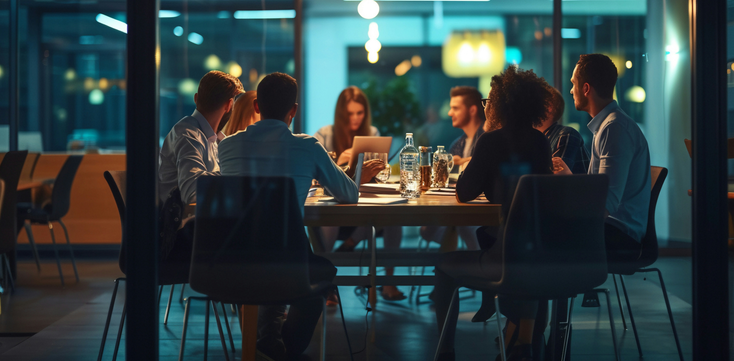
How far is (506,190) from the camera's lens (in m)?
1.79

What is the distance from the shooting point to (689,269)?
1853 mm

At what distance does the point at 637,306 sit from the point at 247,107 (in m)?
2.10

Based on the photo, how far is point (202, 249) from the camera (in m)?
1.77

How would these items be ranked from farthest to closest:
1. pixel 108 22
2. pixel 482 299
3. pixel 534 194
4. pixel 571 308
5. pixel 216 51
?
pixel 108 22 > pixel 216 51 > pixel 482 299 > pixel 571 308 > pixel 534 194

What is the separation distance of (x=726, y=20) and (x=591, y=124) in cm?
59

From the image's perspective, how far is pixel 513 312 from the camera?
2092mm

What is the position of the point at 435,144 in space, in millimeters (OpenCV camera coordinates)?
(681, -360, 5316)

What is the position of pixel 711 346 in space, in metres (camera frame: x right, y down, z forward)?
(1.18, 0.57, 1.82)

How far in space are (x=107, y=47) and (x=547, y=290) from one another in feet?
14.8

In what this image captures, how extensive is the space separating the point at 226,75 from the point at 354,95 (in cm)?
159

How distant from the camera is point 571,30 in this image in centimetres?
423

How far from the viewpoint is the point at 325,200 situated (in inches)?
82.2

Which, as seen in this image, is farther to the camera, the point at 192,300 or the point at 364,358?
the point at 364,358

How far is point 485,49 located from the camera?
5398 mm

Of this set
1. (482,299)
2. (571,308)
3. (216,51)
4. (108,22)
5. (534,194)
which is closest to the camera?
(534,194)

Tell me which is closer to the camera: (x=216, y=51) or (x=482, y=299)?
(x=482, y=299)

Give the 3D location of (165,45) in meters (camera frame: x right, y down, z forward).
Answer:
(-0.69, -0.46, 1.81)

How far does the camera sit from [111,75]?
4.68 meters

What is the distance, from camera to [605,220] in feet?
6.45

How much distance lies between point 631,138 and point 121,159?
6.98 feet

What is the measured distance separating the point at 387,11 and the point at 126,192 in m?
4.27
